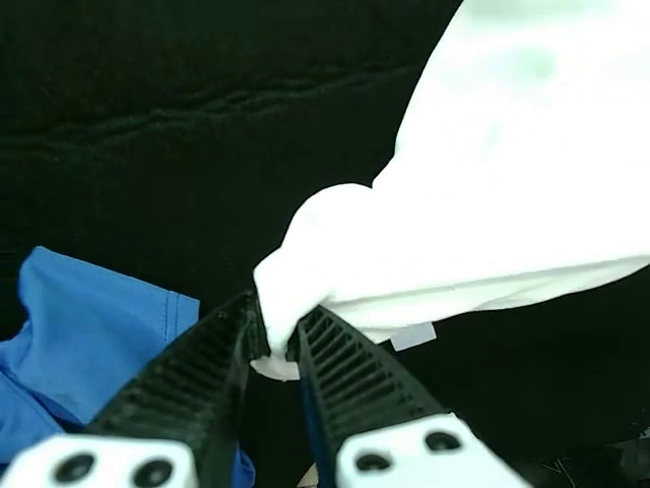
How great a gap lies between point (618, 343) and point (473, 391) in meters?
0.081

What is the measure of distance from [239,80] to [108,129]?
0.252 ft

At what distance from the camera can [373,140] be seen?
0.778ft

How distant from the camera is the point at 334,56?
0.228 meters

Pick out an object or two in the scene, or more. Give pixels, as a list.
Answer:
- white shirt (488, 193)
- blue shirt (81, 345)

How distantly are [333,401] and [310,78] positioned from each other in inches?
7.04

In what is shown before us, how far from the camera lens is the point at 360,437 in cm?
8.1

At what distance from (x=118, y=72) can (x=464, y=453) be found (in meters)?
0.232

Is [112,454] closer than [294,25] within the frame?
Yes

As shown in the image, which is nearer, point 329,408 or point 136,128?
point 329,408

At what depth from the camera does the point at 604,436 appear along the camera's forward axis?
0.266 metres

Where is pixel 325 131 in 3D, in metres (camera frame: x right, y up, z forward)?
(0.006, 0.054, 0.240)

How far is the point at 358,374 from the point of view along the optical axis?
0.325 ft

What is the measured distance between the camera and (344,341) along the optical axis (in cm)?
11.2

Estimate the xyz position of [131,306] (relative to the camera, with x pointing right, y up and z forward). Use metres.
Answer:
(-0.098, -0.038, 0.250)

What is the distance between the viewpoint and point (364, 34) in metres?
0.223

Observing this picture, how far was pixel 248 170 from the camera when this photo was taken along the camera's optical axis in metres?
0.251
